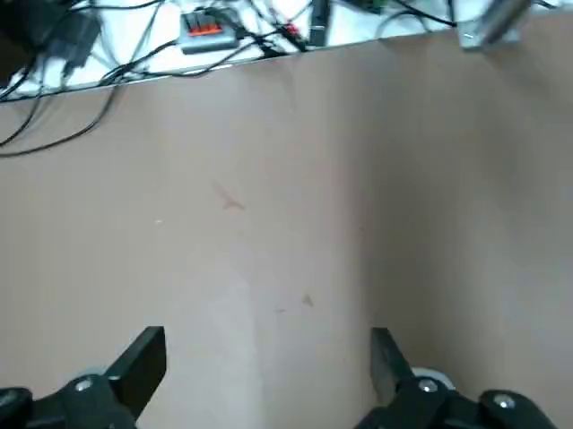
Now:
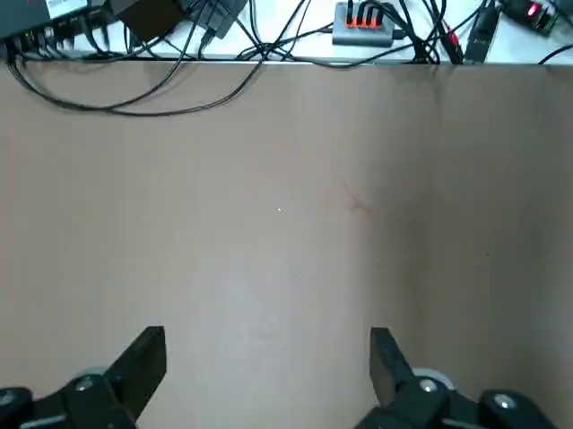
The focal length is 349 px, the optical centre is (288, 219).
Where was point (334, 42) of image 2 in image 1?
[185, 52]
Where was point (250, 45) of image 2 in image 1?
[108, 69]
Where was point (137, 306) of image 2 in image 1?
[40, 340]
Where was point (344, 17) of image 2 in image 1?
[187, 27]
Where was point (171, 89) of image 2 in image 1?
[42, 124]
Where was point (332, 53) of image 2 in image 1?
[185, 63]
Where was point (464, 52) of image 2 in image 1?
[306, 40]
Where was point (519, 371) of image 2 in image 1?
[409, 336]
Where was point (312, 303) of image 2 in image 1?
[203, 306]
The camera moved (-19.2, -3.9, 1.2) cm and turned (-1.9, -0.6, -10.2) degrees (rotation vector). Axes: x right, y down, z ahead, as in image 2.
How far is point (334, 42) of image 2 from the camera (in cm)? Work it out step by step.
Match in image 1: (185, 52)
Lens distortion: small
Corrected for the turn = (185, 52) rotated by (1.9, 0.6, 10.2) degrees = (220, 22)
Parallax in x = 220 - 334 = -114 px
Pixels from centre = 220 - 288 = -68 px
Depth = (focal length * move right - pixels from centre * move ahead) / parallax = (349 * (-19.2) - (-68) * 1.2) / (-114) = (-6700.8 - (-81.6)) / (-114) = -6619.2 / (-114) = 58.1 cm
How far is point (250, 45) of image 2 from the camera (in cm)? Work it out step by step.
Match in image 1: (108, 69)
Lens distortion: small
Corrected for the turn = (108, 69) rotated by (1.9, 0.6, 10.2) degrees = (140, 26)
Parallax in x = 140 - 250 = -110 px
Pixels from centre = 140 - 288 = -148 px
Depth = (focal length * move right - pixels from centre * move ahead) / parallax = (349 * (-19.2) - (-148) * 1.2) / (-110) = (-6700.8 - (-177.6)) / (-110) = -6523.2 / (-110) = 59.3 cm
